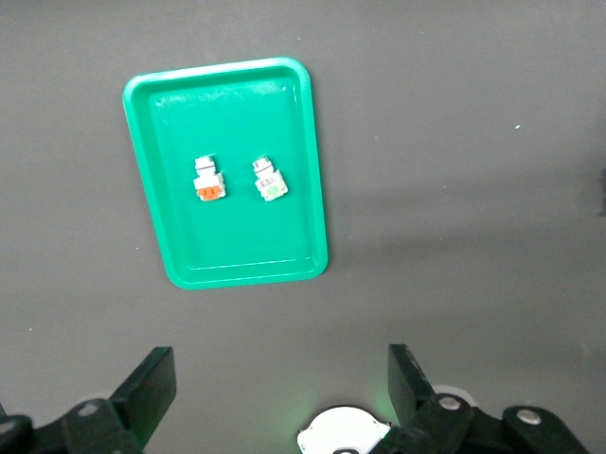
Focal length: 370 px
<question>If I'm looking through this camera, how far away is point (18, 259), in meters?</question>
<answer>0.624</answer>
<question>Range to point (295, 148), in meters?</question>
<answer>0.553</answer>
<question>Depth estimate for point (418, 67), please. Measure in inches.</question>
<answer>20.3</answer>
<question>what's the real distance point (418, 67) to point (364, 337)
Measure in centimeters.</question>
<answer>45.0</answer>
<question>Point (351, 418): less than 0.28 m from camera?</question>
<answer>No</answer>
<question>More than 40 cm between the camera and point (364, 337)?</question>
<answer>Yes</answer>
